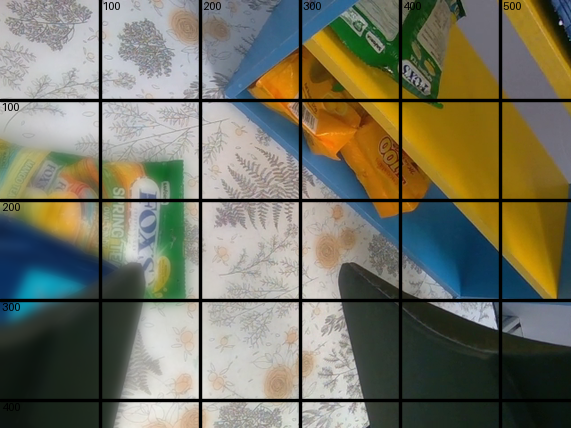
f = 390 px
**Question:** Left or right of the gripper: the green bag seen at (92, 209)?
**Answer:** left

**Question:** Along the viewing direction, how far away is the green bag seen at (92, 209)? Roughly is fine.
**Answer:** 32 centimeters

